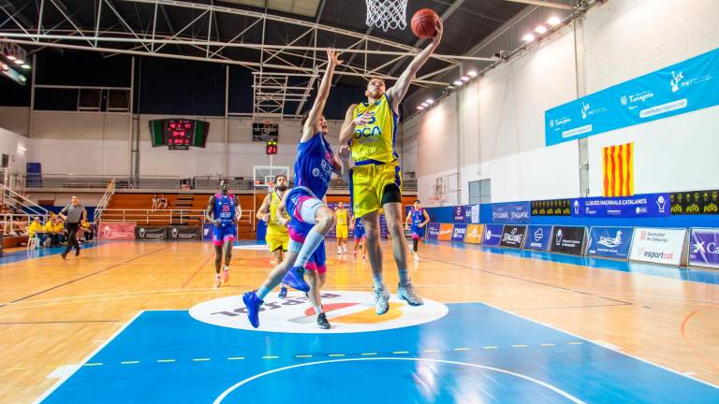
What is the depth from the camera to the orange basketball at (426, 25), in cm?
430.9
